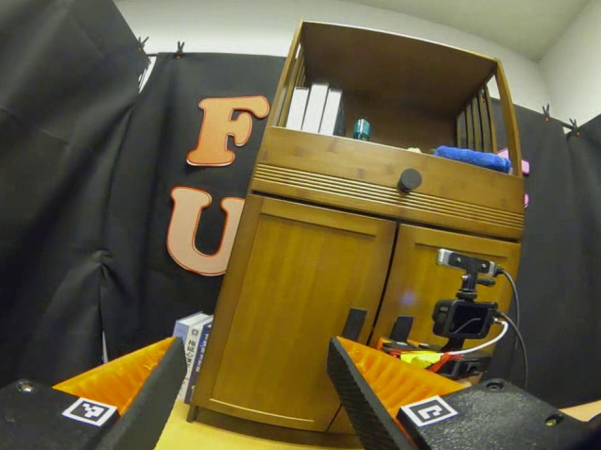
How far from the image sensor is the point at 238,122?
1.00m

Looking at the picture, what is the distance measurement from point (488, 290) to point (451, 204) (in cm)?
20.6

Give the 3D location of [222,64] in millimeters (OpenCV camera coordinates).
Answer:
(-316, -774, 1087)

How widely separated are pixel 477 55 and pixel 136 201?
1292mm

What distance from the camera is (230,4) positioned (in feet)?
5.67

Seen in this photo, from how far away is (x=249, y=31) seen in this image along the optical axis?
1.70 meters

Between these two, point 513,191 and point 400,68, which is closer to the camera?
point 513,191

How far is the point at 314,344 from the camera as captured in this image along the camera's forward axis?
51.0cm

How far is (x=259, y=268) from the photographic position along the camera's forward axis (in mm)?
534

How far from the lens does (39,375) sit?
615 millimetres

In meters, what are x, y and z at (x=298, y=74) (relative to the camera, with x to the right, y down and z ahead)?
(0.005, -0.491, 0.772)

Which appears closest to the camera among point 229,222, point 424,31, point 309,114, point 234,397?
point 234,397

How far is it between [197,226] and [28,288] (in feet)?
2.08

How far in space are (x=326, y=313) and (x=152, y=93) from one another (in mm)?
1181

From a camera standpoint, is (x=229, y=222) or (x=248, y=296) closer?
(x=248, y=296)

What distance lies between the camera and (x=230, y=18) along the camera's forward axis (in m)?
1.72

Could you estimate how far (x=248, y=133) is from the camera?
98.7 cm

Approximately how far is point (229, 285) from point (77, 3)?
1007 mm

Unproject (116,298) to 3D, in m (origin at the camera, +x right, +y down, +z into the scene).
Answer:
(-0.699, 0.349, 0.994)

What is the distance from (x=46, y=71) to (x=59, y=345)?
103.4 centimetres

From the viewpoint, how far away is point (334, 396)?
496mm

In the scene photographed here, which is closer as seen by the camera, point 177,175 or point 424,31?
point 177,175

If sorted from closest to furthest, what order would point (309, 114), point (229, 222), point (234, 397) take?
point (234, 397) < point (309, 114) < point (229, 222)
